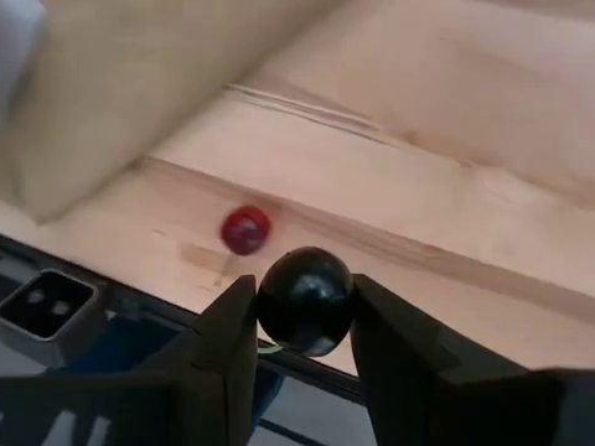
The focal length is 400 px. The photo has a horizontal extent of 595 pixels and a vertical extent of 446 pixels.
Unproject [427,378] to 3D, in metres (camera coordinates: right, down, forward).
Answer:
(0.020, 0.024, 0.062)

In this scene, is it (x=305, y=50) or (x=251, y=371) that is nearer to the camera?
(x=251, y=371)

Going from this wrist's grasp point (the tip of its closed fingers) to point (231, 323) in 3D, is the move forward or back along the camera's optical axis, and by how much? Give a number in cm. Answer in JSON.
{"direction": "back", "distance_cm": 3.4}

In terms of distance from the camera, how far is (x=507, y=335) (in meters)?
0.185

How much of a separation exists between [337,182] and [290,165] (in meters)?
0.021

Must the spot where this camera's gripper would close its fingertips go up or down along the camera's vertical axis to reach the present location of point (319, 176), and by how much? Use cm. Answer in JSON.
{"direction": "up", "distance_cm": 3.8}

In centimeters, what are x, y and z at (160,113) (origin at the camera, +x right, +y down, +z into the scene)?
(-5.9, -4.7, 17.0)

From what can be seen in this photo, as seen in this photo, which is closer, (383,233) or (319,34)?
(319,34)

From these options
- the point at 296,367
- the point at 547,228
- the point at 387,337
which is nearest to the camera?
the point at 387,337

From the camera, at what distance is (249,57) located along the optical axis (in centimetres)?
15.3

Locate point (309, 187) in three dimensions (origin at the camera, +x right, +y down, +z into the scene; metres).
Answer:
(0.005, -0.015, 0.175)

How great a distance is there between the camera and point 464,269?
17.5 cm

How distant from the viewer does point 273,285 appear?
0.096 metres

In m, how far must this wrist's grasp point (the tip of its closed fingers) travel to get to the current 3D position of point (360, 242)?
0.077

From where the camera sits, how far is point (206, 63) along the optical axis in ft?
0.509

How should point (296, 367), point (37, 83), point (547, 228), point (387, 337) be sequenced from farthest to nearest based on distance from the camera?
point (296, 367) → point (37, 83) → point (547, 228) → point (387, 337)

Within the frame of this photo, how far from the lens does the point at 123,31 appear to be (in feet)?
0.515

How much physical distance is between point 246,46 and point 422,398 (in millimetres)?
133

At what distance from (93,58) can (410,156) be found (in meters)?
0.138

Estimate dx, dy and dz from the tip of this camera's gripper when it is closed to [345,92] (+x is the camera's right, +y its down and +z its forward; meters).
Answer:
(0.015, -0.068, 0.042)

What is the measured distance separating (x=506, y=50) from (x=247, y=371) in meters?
0.126

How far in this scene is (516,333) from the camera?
0.603 ft

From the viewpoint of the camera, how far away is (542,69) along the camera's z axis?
0.132 m

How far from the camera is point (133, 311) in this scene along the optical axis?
9.57 inches

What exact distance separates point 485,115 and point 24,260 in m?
0.280

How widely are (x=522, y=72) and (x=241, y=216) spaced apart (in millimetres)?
115

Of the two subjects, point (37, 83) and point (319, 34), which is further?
point (37, 83)
